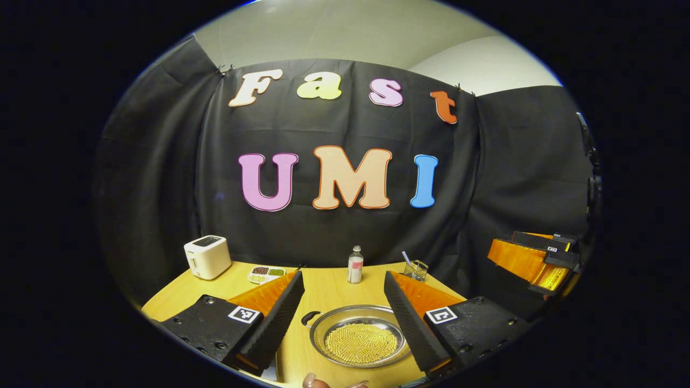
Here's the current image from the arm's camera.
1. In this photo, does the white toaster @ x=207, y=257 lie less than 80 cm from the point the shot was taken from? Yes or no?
Yes.
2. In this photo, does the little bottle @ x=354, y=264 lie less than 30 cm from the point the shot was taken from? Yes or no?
No.
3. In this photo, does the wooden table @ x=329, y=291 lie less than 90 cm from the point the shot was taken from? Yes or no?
Yes.
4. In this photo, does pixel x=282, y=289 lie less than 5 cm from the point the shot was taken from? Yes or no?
No.
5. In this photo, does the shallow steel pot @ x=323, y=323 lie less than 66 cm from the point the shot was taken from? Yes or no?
Yes.
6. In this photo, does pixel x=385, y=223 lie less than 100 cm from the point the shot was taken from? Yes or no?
Yes.
